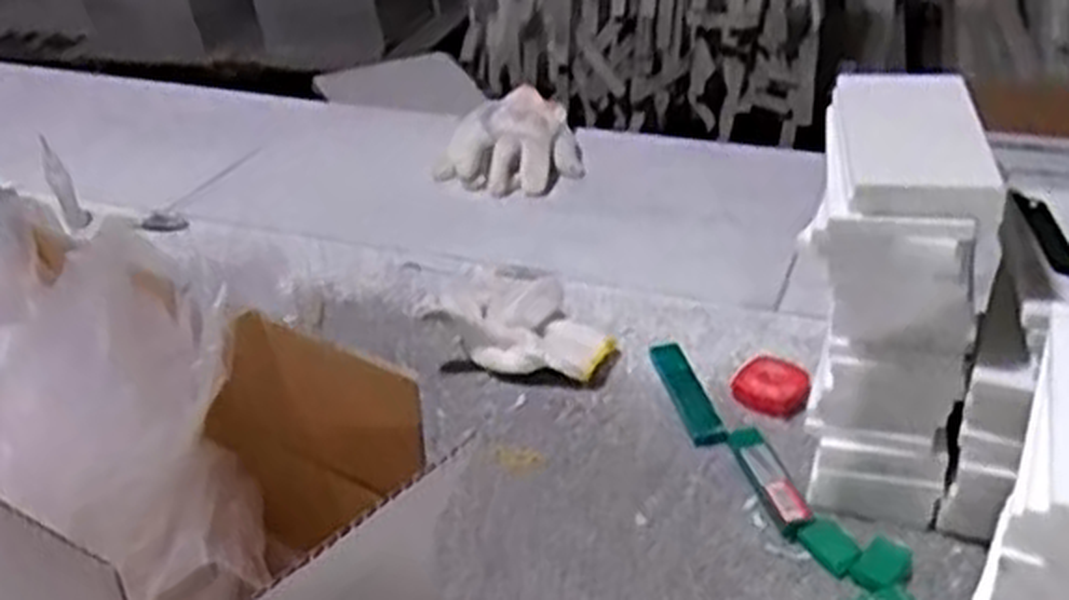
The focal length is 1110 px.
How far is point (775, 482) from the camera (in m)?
0.73
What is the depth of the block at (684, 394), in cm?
82.4
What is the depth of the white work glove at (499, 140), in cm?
117.7
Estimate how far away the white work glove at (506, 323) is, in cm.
87.4
